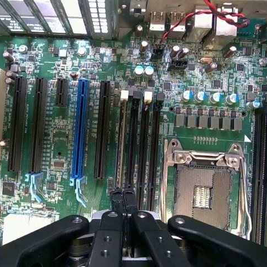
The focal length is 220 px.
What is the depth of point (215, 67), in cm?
19.2
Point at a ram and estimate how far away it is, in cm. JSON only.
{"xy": [122, 138], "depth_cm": 20.1}
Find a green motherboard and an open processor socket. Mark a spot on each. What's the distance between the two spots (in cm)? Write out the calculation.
Green motherboard: pixel (60, 128), depth: about 20.9 cm
Open processor socket: pixel (203, 192), depth: about 19.8 cm
Gap across the image: about 14.4 cm
Depth gap = 20.9 - 19.8 = 1.1 cm
Straight-line distance = sqrt(gap across the image^2 + depth gap^2) = sqrt(14.4^2 + 1.1^2) = 14.4 cm
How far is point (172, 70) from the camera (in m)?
0.20
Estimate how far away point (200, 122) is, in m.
0.20
